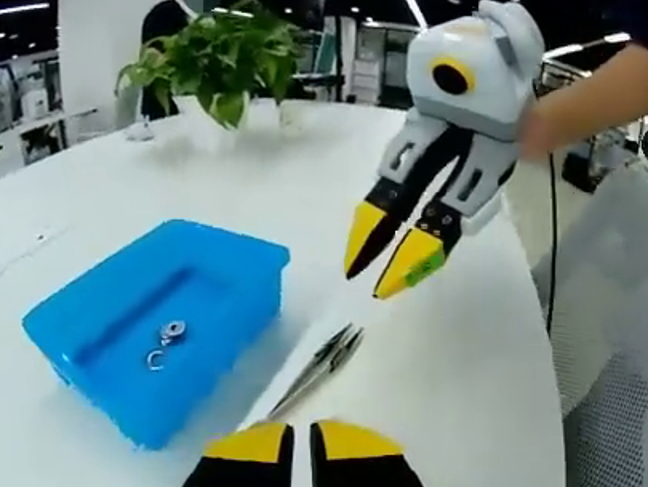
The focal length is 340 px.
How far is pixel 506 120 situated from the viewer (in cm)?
17.0

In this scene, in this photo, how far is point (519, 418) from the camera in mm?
179

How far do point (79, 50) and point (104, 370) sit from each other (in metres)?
3.36

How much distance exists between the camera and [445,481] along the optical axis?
0.474 ft

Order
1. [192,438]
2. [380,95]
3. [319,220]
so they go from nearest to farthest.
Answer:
[192,438] → [319,220] → [380,95]

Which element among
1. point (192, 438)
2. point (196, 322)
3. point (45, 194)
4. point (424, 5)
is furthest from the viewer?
point (424, 5)

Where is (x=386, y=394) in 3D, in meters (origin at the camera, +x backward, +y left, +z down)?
(-0.199, -0.042, 0.096)

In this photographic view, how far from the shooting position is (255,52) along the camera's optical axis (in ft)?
1.90

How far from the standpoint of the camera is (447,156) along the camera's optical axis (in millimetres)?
227

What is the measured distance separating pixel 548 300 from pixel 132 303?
1.358ft

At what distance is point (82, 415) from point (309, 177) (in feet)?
1.56

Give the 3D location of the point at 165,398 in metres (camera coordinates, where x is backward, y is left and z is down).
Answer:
(-0.143, 0.079, 0.077)

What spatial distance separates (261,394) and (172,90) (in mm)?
631

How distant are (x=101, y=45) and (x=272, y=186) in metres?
2.87

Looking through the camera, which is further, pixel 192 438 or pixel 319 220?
pixel 319 220

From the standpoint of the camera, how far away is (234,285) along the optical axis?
27.7 centimetres

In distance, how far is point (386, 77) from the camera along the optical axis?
5.10m

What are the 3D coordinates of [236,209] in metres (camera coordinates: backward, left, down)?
(-0.427, 0.114, -0.046)

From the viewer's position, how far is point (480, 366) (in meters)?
0.22

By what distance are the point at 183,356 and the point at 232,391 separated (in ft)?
0.18

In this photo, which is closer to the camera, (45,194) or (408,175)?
(408,175)

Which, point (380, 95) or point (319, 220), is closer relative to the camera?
point (319, 220)

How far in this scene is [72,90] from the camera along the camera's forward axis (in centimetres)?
226.7
